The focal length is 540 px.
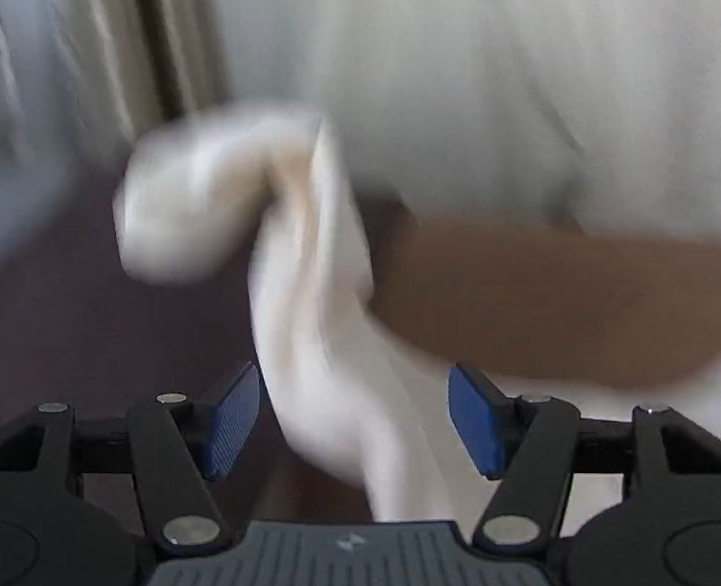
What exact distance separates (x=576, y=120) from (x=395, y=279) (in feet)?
1.075

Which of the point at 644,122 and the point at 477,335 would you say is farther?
the point at 644,122

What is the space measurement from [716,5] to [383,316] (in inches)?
20.71

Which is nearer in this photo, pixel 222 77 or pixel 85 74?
pixel 85 74

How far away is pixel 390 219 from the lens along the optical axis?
1.529ft

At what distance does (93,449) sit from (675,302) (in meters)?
0.376

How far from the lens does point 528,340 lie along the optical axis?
1.119 feet

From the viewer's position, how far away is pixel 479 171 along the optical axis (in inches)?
25.60

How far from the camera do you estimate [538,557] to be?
60 millimetres

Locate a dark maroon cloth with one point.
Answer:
(48, 321)

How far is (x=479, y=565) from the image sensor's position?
57 millimetres

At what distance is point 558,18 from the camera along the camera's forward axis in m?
0.506

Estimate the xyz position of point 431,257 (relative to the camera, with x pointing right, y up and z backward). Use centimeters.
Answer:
(5.6, 2.8, -42.3)

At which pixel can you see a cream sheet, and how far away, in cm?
(595, 13), 48.3 cm

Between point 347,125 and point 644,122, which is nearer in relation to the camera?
point 644,122

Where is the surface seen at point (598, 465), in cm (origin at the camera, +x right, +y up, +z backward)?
(4.5, -3.3, -9.3)

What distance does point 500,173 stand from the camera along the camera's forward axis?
643 mm

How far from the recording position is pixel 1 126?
0.710 metres

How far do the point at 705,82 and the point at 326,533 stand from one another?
0.652 meters

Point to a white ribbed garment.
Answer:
(311, 306)
